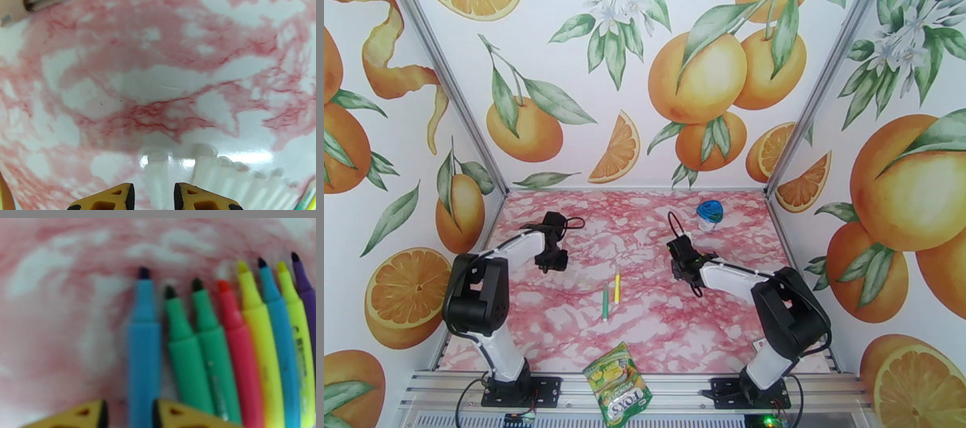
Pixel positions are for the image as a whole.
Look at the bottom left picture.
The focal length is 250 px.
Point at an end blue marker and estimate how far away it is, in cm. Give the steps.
Location: (144, 356)
Edge pixels: (128, 373), (160, 373)
Apparent size = 160 - 128 = 32 px
True size ~ 1.4 cm
Distance from the camera = focal length * true size / apparent size = 250 * 1.4 / 32 = 10.9 cm
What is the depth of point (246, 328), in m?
0.114
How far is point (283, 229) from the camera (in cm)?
14.0
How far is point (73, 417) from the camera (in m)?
0.072
